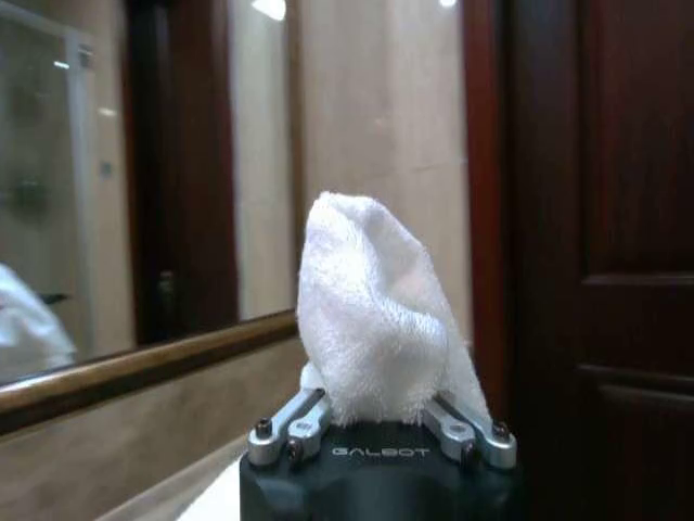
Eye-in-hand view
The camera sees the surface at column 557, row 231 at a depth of 0.724 meters.
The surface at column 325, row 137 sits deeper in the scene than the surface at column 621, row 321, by 0.276 meters.
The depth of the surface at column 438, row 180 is 0.773 meters.
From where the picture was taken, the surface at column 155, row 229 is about 1.535 meters away.
